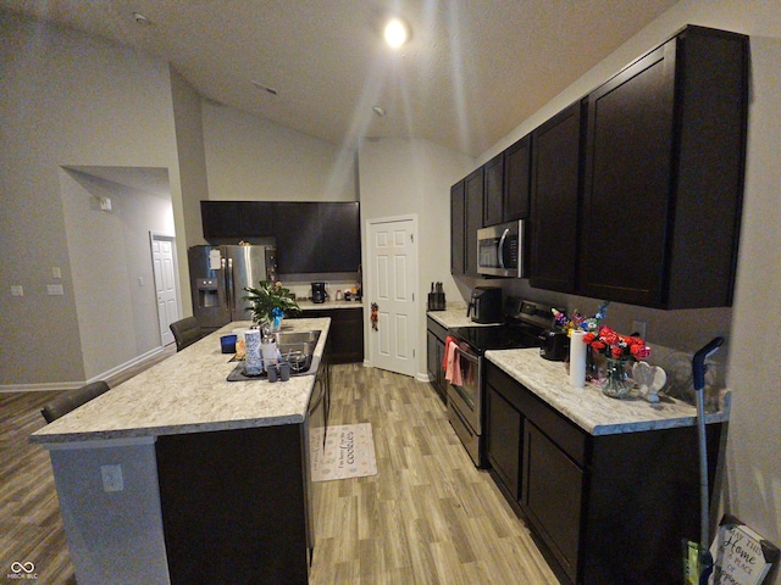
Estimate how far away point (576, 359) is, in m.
1.573
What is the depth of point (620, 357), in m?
1.447
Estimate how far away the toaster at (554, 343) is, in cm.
192.2
